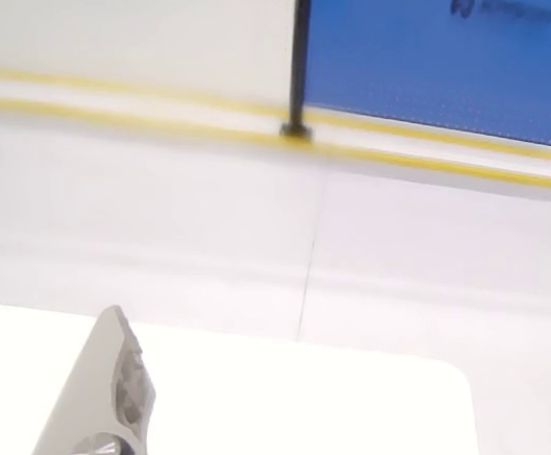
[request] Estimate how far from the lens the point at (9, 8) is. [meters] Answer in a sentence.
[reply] In camera coordinates, the point at (9, 8) has a depth of 2.202 m.
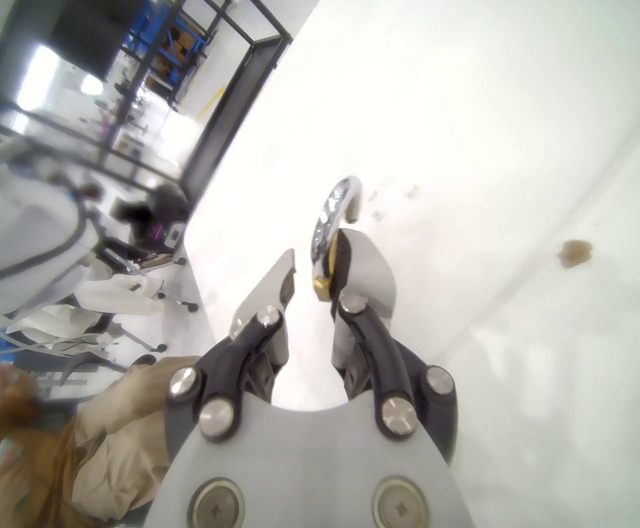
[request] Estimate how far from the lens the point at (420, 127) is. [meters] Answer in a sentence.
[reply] In camera coordinates, the point at (420, 127) has a depth of 0.171 m.
